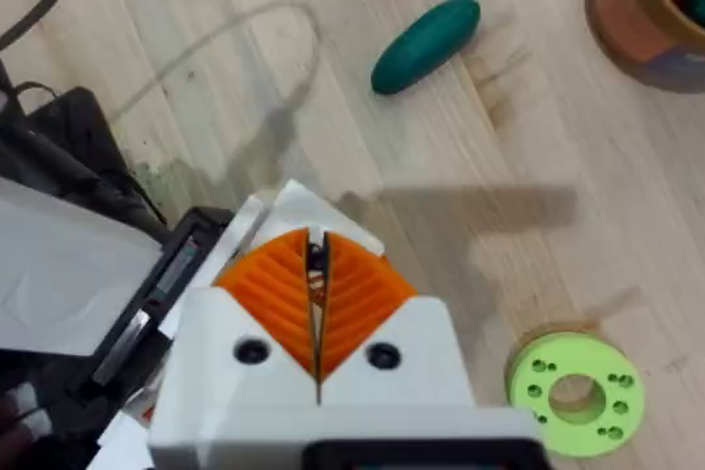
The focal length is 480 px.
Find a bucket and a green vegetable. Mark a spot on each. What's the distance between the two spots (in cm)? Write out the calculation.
Bucket: at (656, 38), depth ≈ 28.1 cm
Green vegetable: at (427, 47), depth ≈ 33.6 cm
Gap across the image ≈ 12.2 cm
Depth gap = 33.6 - 28.1 = 5.5 cm
Distance = √(gap across the image² + depth gap²) = √(12.2² + 5.5²) = 13.4 cm
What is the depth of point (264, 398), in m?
0.10
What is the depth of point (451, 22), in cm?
33.3
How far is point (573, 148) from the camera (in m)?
0.35
